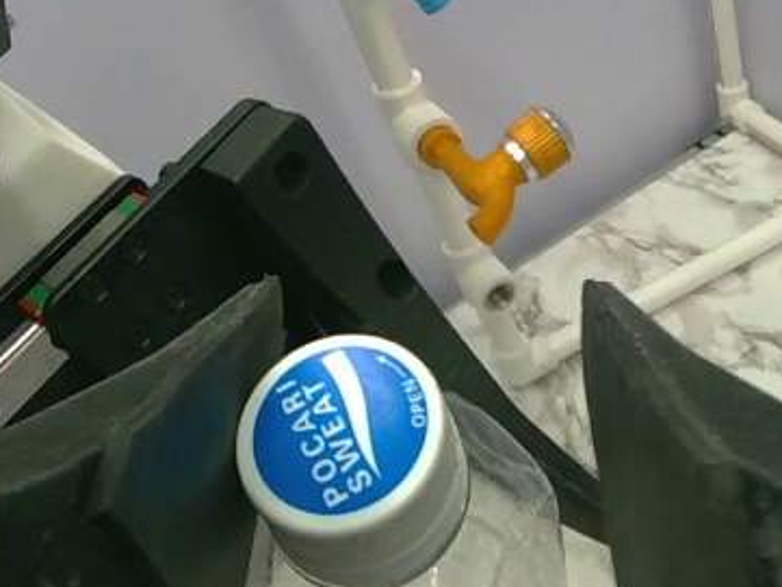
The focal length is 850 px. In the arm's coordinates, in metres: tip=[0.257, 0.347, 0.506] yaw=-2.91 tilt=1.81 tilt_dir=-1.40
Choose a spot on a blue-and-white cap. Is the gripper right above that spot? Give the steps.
Blue-and-white cap: at (347, 447)
Going straight down, the gripper lands at: (480, 418)
Error right in the picture ≈ -0.008 m
Error up in the picture ≈ -0.038 m
Picture right, in the arm's axes = (cos(yaw), sin(yaw)) = (cos(-2.91), sin(-2.91)) = (-0.973, -0.230)
Picture up, in the arm's axes = (-sin(yaw), cos(yaw)) = (0.230, -0.973)
Move = error right · picture right + error up · picture up = -0.008 · (-0.973, -0.230) + (-0.038) · (0.230, -0.973) = (-0.001, 0.039) m
Goal = tip + move = (0.257, 0.347) + (-0.001, 0.039) = (0.256, 0.386) m
Distance to move = √((-0.001)² + 0.039²) = 0.039 m
Lined up (within 0.02 m)? 0.039 ≥ 0.02, so no
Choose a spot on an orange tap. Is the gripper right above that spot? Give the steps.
Orange tap: at (536, 148)
Going straight down, the gripper lands at: (480, 418)
Error right in the picture ≈ 0.001 m
Error up in the picture ≈ 0.304 m
Picture right, in the arm's axes = (cos(yaw), sin(yaw)) = (cos(-2.91), sin(-2.91)) = (-0.973, -0.230)
Picture up, in the arm's axes = (-sin(yaw), cos(yaw)) = (0.230, -0.973)
Move = error right · picture right + error up · picture up = 0.001 · (-0.973, -0.230) + 0.304 · (0.230, -0.973) = (0.069, -0.296) m
Goal = tip + move = (0.257, 0.347) + (0.069, -0.296) = (0.326, 0.051) m
Distance to move = √(0.069² + (-0.296)²) = 0.304 m
Lined up (within 0.02 m)? 0.304 ≥ 0.02, so no
